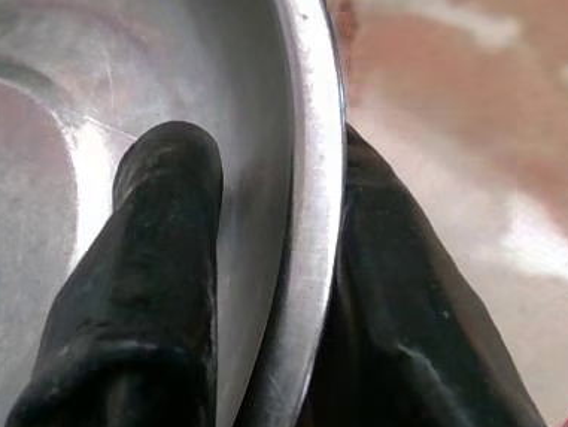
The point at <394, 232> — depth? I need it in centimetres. Looks like 6.5 cm.
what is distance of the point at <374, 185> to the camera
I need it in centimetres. Around 7.2 cm.
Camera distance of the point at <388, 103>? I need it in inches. It's 4.4 in away.
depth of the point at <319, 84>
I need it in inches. The point at <319, 84> sits about 2.8 in away.
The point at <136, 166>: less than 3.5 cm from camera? No
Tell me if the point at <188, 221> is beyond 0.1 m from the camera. No
